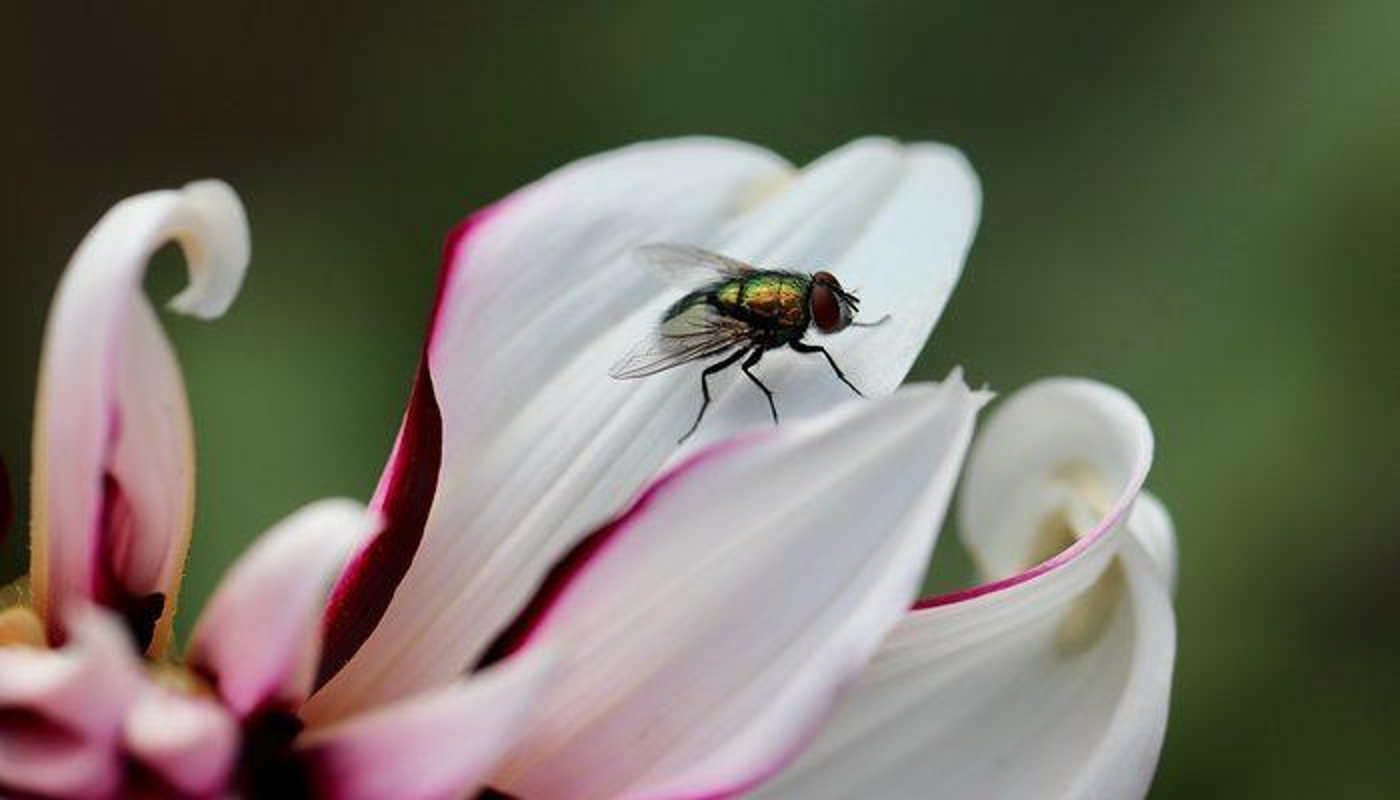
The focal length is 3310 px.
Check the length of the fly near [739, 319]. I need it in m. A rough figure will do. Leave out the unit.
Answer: 0.01
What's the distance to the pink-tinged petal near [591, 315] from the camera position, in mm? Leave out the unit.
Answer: 129
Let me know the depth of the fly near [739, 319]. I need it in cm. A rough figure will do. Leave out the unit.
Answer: 13
